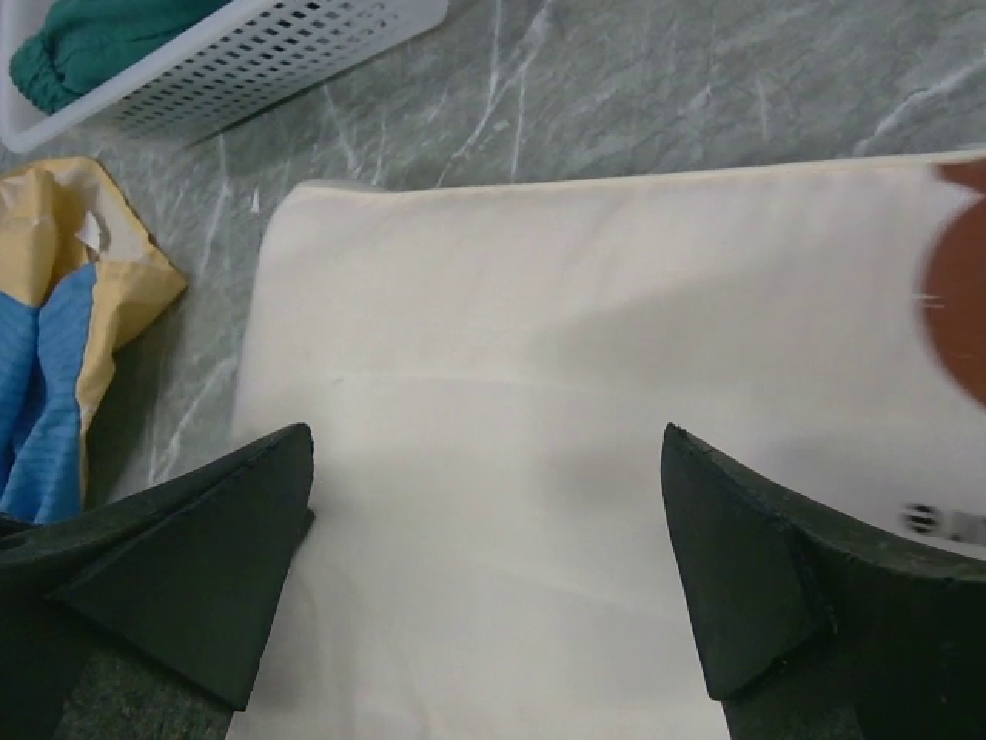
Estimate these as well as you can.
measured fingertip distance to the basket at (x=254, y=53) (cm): 30
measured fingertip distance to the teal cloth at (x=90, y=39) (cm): 36
